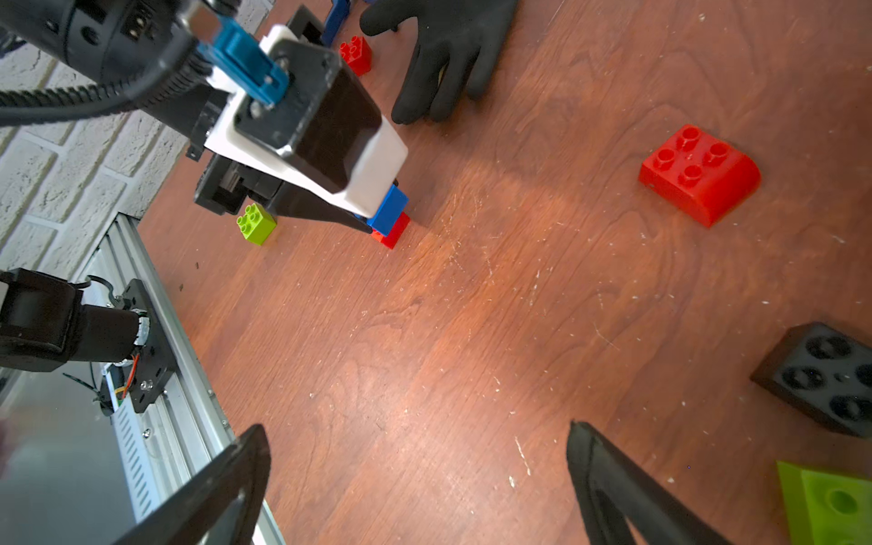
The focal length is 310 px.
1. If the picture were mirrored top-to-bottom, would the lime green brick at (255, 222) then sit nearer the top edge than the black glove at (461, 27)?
Yes
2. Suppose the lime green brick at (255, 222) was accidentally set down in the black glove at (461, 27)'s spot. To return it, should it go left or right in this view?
Left
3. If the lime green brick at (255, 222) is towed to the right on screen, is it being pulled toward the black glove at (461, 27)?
Yes
